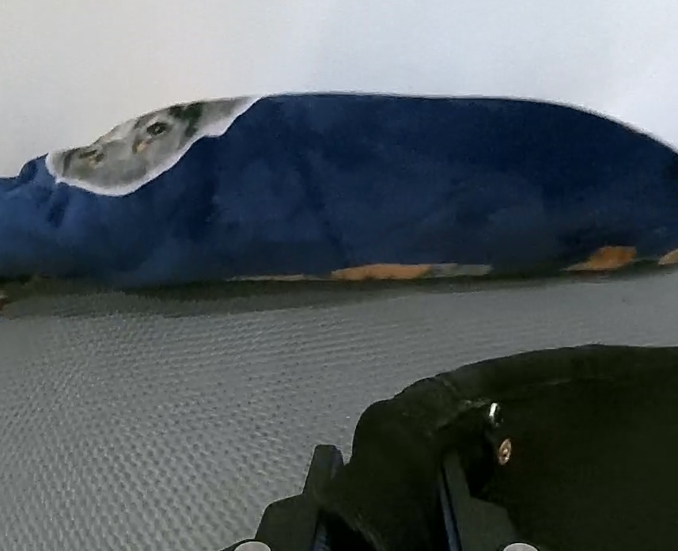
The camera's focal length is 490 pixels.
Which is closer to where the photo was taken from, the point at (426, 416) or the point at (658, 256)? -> the point at (426, 416)
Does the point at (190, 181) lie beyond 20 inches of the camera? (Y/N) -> N
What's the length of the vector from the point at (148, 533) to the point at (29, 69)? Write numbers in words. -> twelve inches
